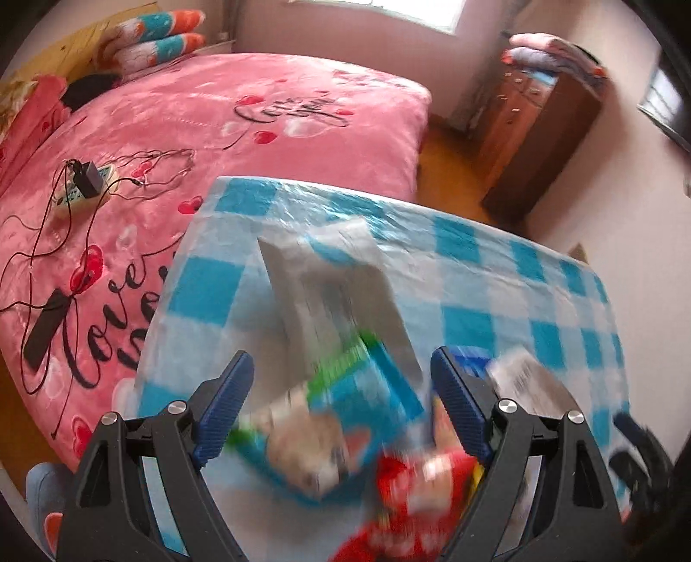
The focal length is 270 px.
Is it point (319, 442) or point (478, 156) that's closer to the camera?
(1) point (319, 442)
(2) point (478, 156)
(1) point (319, 442)

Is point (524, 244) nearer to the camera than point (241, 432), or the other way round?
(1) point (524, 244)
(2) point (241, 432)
(2) point (241, 432)

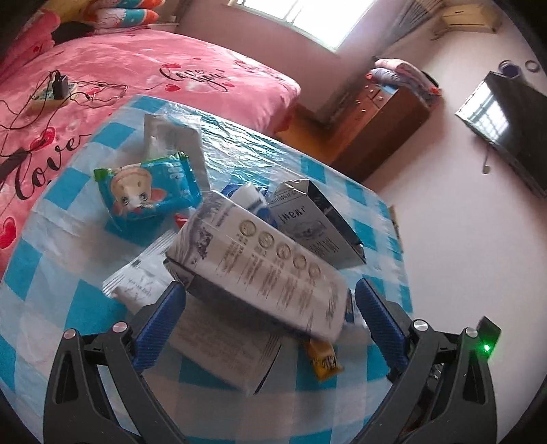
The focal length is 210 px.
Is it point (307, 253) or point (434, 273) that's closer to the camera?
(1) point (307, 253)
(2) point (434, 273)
(1) point (307, 253)

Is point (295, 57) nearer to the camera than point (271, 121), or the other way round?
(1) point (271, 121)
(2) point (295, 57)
(1) point (271, 121)

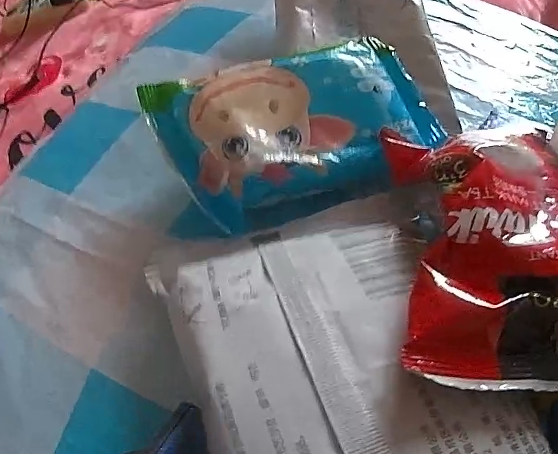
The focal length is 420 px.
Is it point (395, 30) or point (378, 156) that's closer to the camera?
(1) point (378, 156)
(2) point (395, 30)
(1) point (378, 156)

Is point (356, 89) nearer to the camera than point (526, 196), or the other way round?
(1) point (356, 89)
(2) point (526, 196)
(2) point (526, 196)

